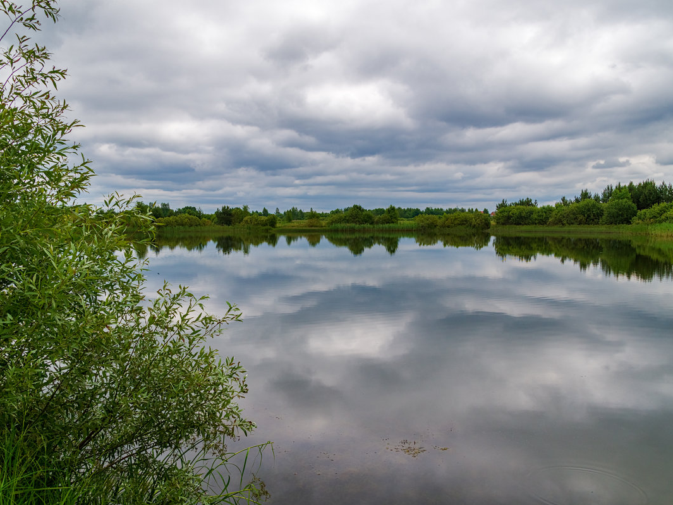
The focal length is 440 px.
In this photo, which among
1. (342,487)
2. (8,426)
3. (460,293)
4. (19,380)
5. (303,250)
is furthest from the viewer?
(303,250)

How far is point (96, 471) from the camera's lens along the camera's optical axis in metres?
4.37

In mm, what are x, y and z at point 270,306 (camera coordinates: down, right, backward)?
(2153, -2600, -17400)

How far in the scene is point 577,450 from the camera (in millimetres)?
6518

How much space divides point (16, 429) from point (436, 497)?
15.1 ft

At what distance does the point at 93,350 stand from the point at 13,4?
3427 mm

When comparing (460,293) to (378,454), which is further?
(460,293)

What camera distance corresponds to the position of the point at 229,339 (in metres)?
12.8

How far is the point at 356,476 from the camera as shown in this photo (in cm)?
585

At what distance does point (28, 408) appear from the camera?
3.78m

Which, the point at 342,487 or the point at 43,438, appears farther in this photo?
the point at 342,487

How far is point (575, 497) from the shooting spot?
215 inches

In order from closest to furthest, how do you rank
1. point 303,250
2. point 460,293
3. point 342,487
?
point 342,487, point 460,293, point 303,250

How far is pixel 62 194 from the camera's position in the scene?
160 inches

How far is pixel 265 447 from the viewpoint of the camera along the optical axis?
6613mm

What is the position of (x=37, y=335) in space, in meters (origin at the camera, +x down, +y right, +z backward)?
(0.66, -2.38, -3.47)

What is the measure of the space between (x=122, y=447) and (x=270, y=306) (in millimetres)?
12841

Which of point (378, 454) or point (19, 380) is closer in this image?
point (19, 380)

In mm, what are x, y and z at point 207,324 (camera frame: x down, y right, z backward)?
(814, -1454, -4951)

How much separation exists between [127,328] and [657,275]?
29.1 metres

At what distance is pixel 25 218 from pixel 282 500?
4.21 meters

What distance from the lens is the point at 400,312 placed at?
16.3 metres

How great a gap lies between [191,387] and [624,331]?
13761 millimetres
